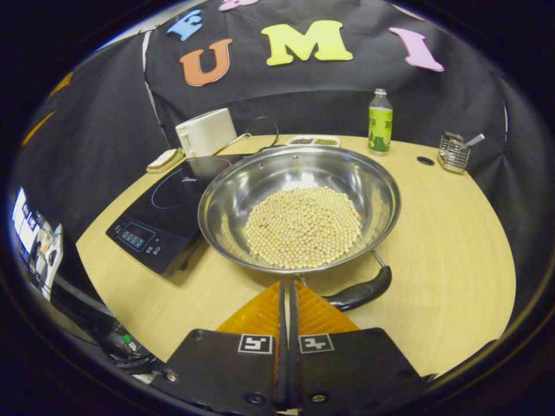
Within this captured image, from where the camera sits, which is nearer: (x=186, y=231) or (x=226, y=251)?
(x=226, y=251)

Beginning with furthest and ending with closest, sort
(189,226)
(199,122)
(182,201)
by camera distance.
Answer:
(199,122) → (182,201) → (189,226)

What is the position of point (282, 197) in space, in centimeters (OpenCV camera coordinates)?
(0.9, -2.1, 32.7)

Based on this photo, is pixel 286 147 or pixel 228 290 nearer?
pixel 228 290

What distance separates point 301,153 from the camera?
1.121ft

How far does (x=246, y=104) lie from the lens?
0.72 m

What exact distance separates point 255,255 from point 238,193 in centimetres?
13.4

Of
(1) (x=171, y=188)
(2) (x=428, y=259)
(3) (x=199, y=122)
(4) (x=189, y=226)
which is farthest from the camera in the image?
(3) (x=199, y=122)

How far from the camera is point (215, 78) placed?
0.63m

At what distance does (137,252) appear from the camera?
8.72 inches

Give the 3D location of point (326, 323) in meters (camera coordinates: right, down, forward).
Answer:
(0.027, 0.073, 0.082)

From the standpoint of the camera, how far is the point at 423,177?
33.0 centimetres

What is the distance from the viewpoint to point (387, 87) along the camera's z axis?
467mm

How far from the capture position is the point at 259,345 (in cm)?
5.9

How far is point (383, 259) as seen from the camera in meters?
0.21

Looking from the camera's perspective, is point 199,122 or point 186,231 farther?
point 199,122

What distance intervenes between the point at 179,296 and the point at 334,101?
82.0cm

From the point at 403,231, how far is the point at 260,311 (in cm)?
24.6

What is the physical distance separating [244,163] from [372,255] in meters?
0.28

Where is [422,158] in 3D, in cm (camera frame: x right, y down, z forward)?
(42.1, -16.9, 40.2)

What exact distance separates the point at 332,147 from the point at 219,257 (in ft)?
0.95

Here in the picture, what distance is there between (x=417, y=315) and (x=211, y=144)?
708 mm

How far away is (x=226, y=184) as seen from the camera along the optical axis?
12.36 inches
